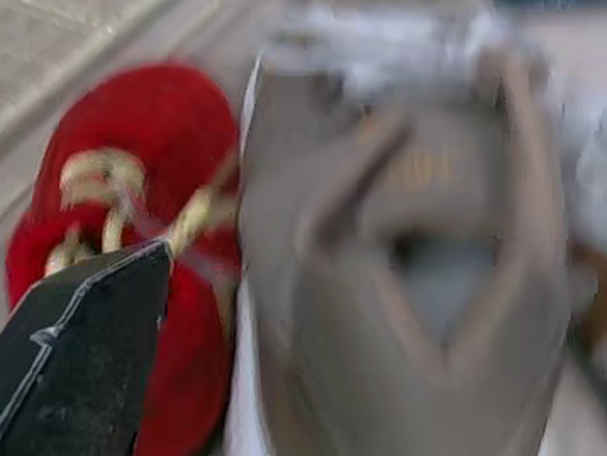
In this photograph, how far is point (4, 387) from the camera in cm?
6.4

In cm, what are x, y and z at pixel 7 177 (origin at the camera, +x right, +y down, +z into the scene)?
(-10.9, -1.9, 25.3)

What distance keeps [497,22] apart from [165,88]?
0.113m

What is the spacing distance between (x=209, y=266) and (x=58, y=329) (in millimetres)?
113

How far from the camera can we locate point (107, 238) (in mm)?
178

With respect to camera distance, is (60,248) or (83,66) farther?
(83,66)

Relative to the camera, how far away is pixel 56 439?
0.068 metres

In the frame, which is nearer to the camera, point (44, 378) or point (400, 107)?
point (44, 378)

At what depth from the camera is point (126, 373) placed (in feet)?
0.282

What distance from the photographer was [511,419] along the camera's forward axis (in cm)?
12.2

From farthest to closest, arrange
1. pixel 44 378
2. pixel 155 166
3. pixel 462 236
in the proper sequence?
1. pixel 155 166
2. pixel 462 236
3. pixel 44 378

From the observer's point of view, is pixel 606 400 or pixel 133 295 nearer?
pixel 133 295

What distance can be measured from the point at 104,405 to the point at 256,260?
7.7 centimetres

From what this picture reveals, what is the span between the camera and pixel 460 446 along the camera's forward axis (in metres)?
0.119

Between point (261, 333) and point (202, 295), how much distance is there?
0.032 meters

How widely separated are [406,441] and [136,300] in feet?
0.186

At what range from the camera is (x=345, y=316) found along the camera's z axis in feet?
0.421

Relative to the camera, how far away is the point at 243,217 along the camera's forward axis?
0.169 m

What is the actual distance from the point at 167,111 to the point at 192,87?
0.017 meters

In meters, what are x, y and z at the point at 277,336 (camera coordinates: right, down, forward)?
(-0.005, 0.023, 0.141)

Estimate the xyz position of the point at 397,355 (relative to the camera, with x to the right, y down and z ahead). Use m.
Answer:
(0.017, 0.023, 0.120)

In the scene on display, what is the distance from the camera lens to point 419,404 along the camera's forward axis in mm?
117

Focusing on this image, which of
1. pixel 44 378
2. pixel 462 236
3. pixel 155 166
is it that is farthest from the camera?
pixel 155 166
